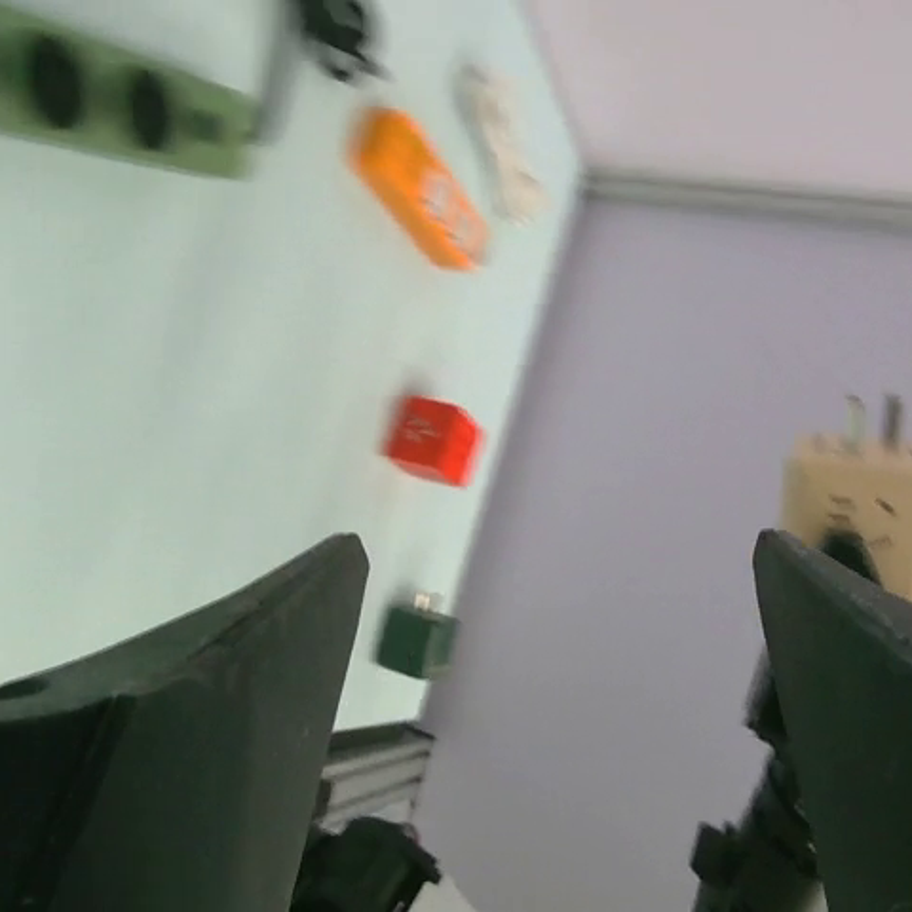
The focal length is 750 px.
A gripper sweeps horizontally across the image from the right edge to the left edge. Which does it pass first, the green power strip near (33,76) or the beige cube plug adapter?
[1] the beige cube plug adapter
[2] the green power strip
1
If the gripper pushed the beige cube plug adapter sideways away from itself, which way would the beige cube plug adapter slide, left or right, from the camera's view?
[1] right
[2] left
1
